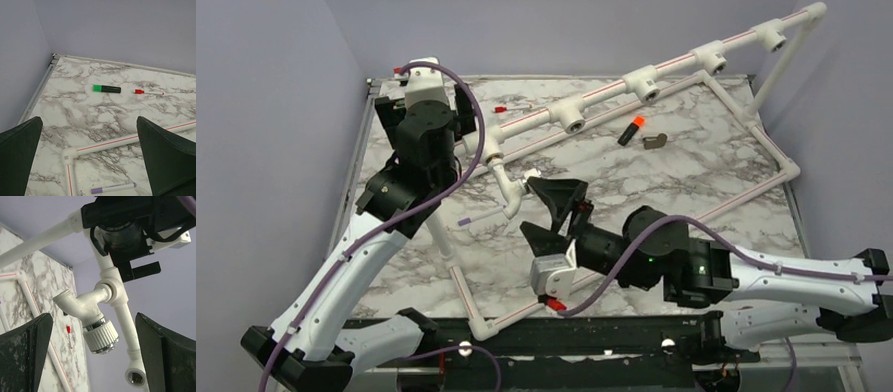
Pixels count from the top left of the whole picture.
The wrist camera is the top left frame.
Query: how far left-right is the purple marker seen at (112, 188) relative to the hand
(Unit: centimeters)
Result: Should be 5.0 centimeters to the right.
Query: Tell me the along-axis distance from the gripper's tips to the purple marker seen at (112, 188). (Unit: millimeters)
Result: About 11 millimeters.
